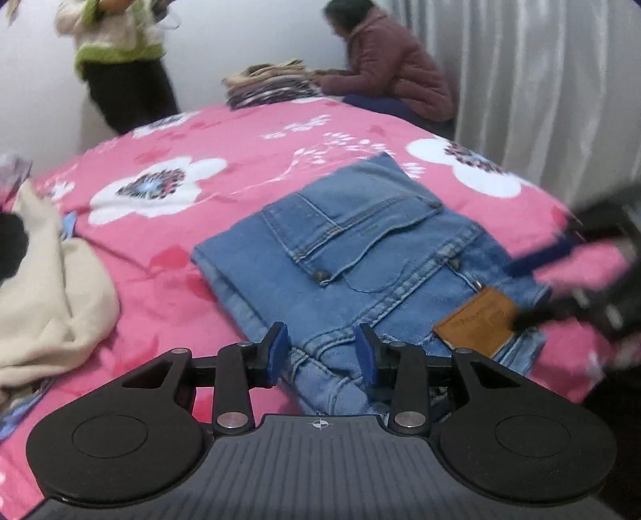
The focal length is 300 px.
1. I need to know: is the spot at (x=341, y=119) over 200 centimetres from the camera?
No.
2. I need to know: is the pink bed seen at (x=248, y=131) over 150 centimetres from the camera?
No.
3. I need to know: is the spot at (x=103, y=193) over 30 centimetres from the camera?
Yes.
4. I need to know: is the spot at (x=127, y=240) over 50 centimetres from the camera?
No.
